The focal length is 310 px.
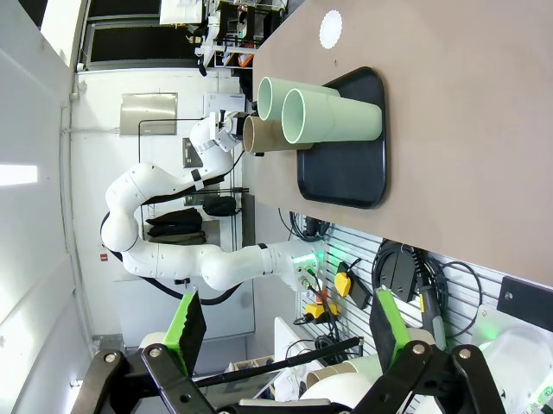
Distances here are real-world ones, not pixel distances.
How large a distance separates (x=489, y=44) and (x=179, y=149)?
13.750 ft

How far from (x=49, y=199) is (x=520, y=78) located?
13.702 ft

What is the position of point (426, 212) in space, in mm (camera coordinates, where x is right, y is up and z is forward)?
(223, 5, 435)

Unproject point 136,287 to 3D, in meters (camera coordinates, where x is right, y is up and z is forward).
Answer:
(-1.856, -0.943, 3.775)

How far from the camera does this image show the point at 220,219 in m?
4.416

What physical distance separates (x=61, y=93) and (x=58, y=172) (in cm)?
105.5

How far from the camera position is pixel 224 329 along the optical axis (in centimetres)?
430.4

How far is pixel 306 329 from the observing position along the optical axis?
1.165m

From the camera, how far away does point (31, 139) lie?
2.555 m

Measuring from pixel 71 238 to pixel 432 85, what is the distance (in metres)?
4.513

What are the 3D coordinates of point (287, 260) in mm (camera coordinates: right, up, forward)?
(32, -145, 1024)

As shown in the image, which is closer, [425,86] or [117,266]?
[425,86]

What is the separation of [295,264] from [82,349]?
170.85 inches

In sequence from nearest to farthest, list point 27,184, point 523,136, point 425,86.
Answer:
point 523,136
point 425,86
point 27,184

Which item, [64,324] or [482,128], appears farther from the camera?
[64,324]

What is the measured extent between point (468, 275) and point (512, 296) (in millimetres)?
114

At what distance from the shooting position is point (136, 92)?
3.832 meters

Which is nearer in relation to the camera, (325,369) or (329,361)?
(325,369)

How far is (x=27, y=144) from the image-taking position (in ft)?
8.097

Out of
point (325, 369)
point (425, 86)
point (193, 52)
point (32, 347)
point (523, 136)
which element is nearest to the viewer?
point (523, 136)

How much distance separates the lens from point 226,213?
13.675ft

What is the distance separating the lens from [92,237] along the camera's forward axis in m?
3.902

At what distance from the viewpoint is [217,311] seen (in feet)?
13.844
